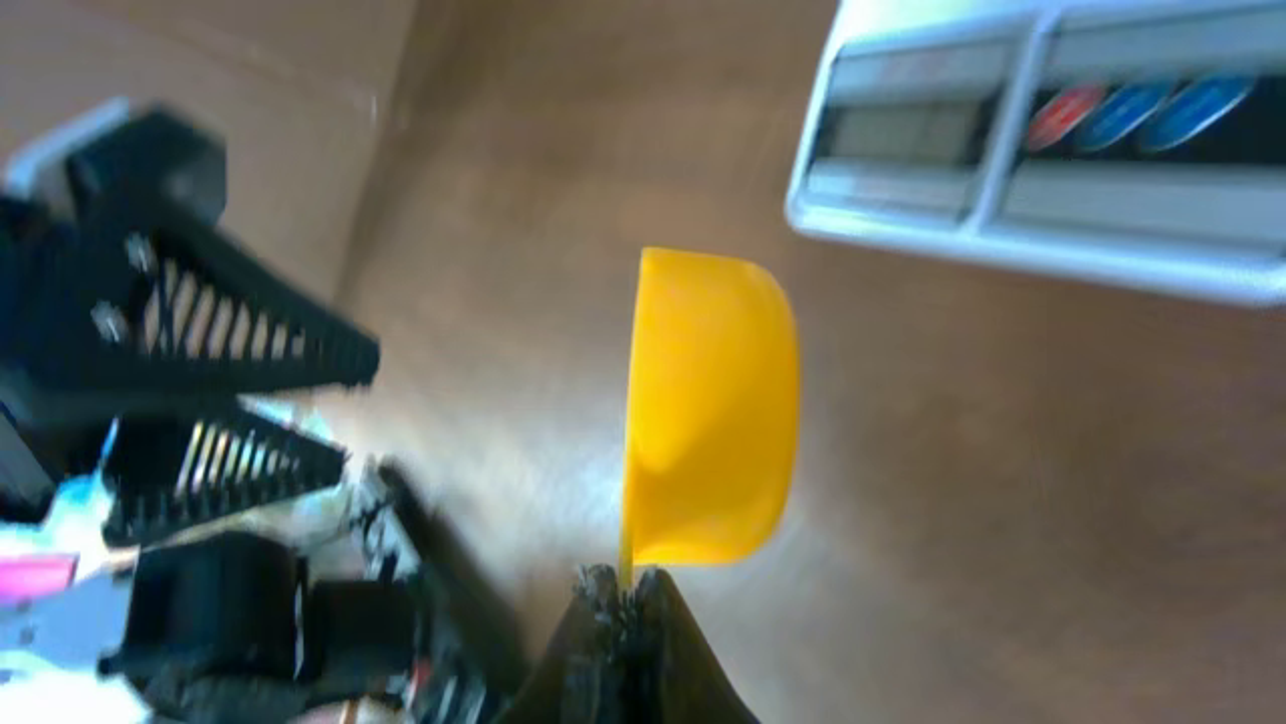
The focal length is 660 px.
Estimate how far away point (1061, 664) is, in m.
0.17
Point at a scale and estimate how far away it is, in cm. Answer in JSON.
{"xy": [1047, 139], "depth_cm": 17.4}
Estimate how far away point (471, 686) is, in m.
0.34
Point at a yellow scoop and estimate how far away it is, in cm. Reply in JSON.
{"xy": [712, 423], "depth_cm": 9.8}
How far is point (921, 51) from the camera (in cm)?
20.6
